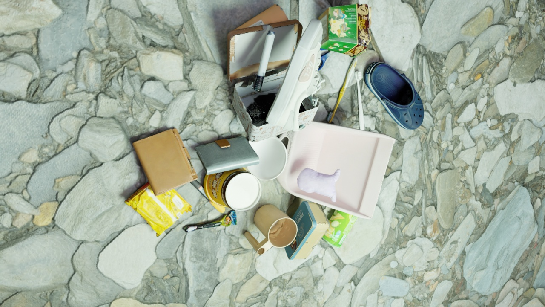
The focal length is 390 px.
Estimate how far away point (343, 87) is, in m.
1.06
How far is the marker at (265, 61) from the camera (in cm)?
82.9
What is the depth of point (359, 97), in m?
1.10
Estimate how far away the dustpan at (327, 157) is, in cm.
100.4
